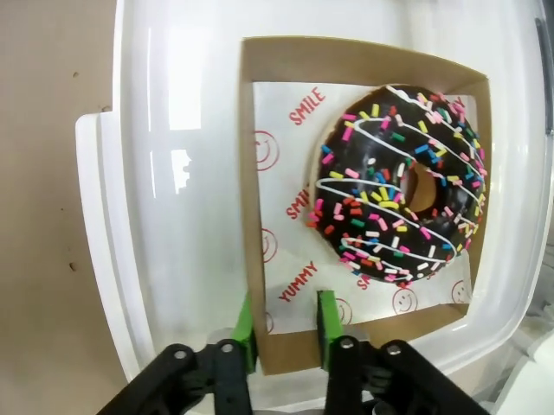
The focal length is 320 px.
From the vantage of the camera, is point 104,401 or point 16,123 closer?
point 16,123

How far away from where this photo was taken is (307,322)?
0.156m

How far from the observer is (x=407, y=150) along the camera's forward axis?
0.384 ft

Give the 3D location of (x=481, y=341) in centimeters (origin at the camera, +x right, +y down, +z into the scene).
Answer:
(15.0, 8.8, 17.8)

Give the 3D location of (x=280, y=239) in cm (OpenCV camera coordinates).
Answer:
(0.4, 1.0, 14.5)

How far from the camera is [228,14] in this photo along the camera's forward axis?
0.400 ft

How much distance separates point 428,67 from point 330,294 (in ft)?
0.361

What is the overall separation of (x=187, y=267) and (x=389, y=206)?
9.6 centimetres

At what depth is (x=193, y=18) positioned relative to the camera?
0.396ft

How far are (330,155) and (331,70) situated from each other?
37 millimetres

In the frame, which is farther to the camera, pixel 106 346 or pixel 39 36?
pixel 106 346

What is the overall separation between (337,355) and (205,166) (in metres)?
0.095

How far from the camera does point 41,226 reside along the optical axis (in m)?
0.132

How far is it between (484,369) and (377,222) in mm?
212

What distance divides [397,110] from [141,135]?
0.110m

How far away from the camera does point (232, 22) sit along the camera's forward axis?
0.123 metres

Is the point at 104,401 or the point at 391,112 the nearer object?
the point at 391,112

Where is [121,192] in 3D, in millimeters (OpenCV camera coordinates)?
(-61, -10, 119)

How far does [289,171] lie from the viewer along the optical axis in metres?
0.136

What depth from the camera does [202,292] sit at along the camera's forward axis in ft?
0.496

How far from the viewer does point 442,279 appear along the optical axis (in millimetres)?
160
